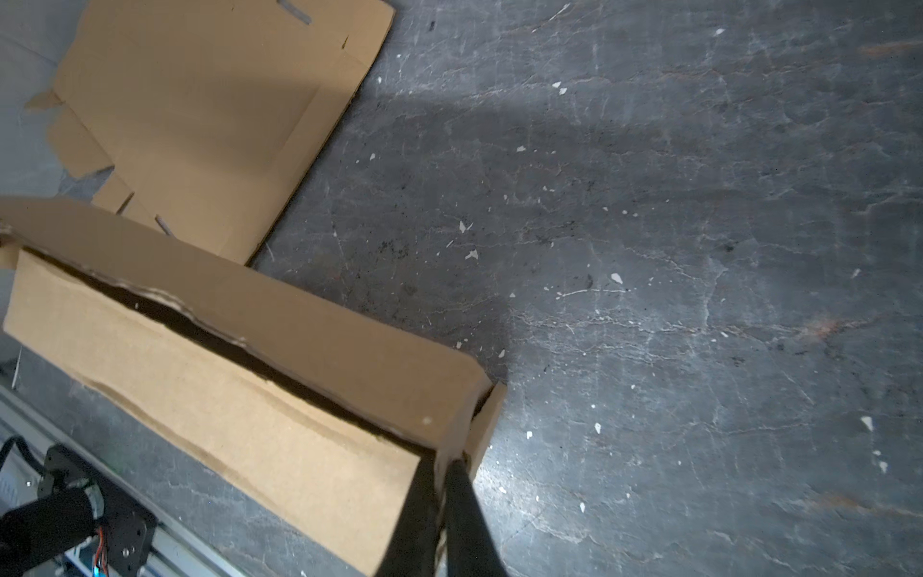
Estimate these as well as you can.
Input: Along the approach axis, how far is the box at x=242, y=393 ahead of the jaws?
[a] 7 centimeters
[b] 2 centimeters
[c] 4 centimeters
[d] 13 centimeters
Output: [b]
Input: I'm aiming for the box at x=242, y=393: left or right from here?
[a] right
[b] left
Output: [b]
